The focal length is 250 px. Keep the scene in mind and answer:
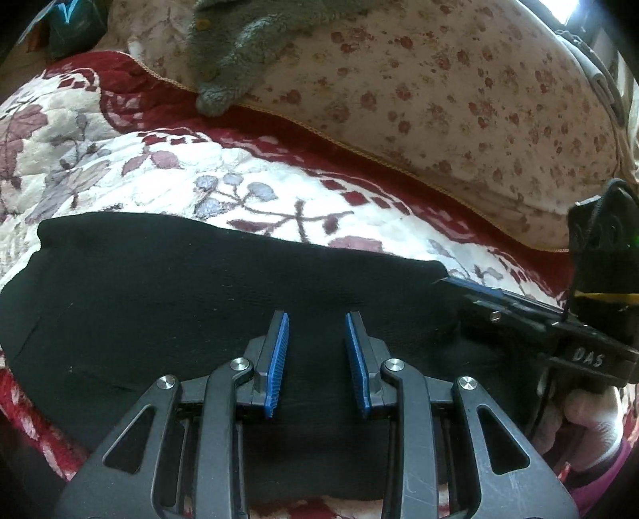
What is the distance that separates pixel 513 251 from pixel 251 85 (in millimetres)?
529

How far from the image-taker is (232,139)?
0.900 feet

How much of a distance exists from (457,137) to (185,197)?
0.393 m

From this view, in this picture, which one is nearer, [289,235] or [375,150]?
[289,235]

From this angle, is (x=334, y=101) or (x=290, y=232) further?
(x=334, y=101)

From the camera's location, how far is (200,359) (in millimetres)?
98

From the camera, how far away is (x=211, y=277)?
0.124 meters

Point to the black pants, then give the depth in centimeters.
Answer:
[180,288], 11.5 centimeters

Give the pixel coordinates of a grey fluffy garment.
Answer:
(240,52)

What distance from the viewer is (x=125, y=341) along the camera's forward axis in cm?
9.0

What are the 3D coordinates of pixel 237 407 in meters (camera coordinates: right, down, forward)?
(-0.024, 0.045, 0.063)

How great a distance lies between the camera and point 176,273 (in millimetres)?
119

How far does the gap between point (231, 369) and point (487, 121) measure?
489 millimetres

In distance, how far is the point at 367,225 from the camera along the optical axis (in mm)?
226

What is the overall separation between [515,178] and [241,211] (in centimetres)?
46.5

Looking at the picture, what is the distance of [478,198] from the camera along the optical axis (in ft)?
1.155

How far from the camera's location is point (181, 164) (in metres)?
0.213

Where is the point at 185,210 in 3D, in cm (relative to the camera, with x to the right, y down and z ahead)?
(-10.1, -3.8, 16.8)

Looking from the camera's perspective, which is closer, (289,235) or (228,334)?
(228,334)
